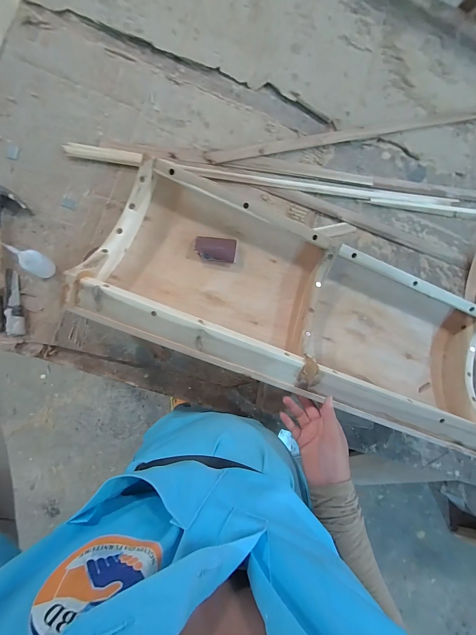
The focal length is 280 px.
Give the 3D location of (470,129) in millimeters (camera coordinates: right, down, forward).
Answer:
(527, -421, 655)

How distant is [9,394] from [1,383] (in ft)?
0.201

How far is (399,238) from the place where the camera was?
1.974ft

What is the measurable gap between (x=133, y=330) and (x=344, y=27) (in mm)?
770

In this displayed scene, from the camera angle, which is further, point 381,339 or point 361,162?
point 361,162

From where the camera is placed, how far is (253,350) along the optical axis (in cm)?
39.3

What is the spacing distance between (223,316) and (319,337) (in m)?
0.185

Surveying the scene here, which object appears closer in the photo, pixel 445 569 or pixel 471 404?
pixel 471 404

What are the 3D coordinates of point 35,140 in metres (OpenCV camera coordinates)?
(-0.351, -0.303, 0.509)

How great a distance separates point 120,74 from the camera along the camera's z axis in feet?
1.784

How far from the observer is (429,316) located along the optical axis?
0.579 metres

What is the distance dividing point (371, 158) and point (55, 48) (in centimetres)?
62.8

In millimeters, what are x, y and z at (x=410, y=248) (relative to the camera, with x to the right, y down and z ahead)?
(370, -144, 604)

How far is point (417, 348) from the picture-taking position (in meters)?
0.567

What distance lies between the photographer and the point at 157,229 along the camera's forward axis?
0.510 meters

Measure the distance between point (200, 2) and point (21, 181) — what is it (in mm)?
490

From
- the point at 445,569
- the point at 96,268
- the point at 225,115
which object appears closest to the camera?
the point at 96,268

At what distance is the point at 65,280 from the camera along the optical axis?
358mm

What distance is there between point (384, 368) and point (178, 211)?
0.485 m

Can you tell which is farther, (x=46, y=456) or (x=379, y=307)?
(x=46, y=456)

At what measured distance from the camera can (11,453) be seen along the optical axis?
1169 millimetres

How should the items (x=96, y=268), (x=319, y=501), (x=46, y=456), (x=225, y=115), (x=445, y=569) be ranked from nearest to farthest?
(x=319, y=501)
(x=96, y=268)
(x=225, y=115)
(x=46, y=456)
(x=445, y=569)

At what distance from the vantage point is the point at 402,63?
0.645 meters
